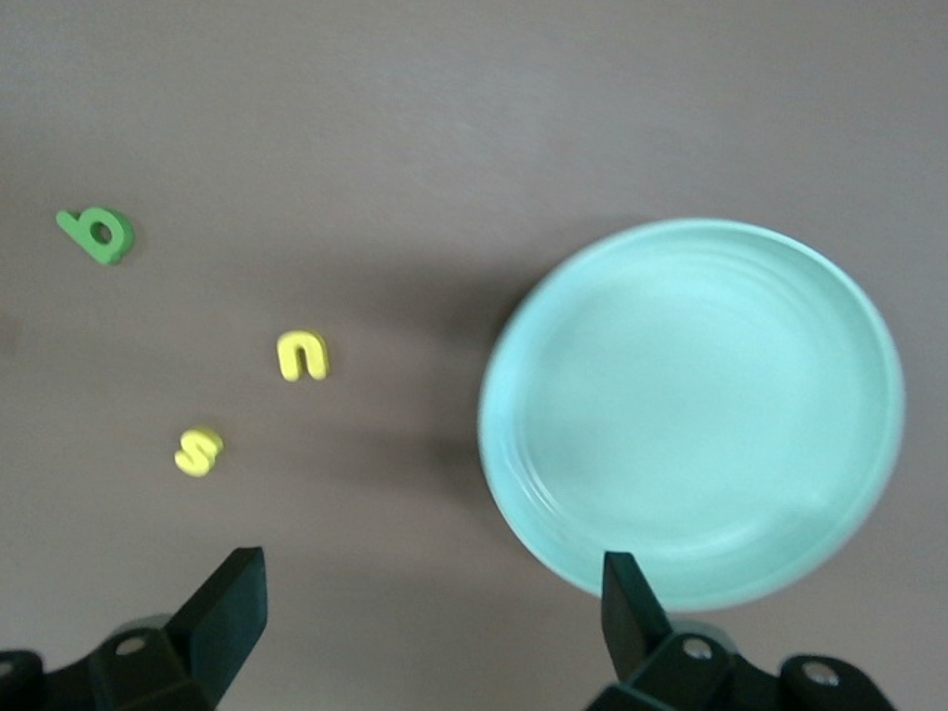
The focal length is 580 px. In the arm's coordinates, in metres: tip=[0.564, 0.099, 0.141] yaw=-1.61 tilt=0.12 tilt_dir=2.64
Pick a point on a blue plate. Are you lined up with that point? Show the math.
Blue plate: pixel (692, 400)
Going straight down, the gripper lands at: (468, 411)
Offset right in the image ≈ 0.116 m
Offset up in the image ≈ 0.008 m
Image right, in the arm's axes = (cos(yaw), sin(yaw)) = (cos(-1.61), sin(-1.61)) = (-0.039, -0.999)
Image up, in the arm's axes = (-sin(yaw), cos(yaw)) = (0.999, -0.039)
Move = offset right × image right + offset up × image up = 0.116 × (-0.039, -0.999) + 0.008 × (0.999, -0.039) = (0.003, -0.116) m
Target = tip + move = (0.564, 0.099) + (0.003, -0.116) = (0.567, -0.017) m
Distance to move = √(0.003² + (-0.116)²) = 0.116 m
Lined up (within 0.02 m)? 0.116 ≥ 0.02, so no
